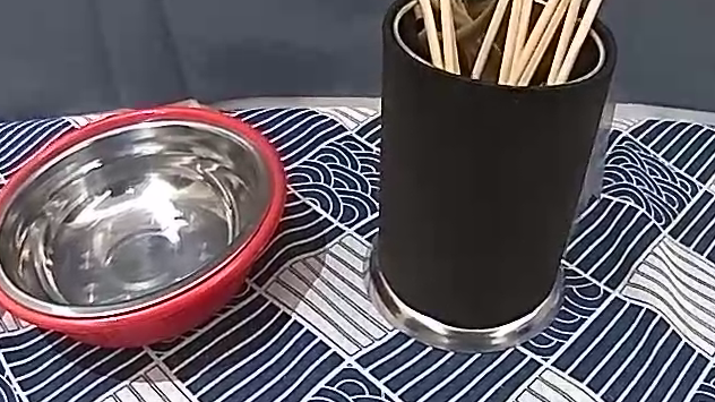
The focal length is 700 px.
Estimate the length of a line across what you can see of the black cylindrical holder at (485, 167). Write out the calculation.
Actual span ≈ 16.1 cm
Edges: (458, 348), (497, 52)
Span in pixels = √((497 - 458)² + (348 - 52)²) = 299 px
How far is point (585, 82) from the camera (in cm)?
27.0
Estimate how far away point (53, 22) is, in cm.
46.2
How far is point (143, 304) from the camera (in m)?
0.319
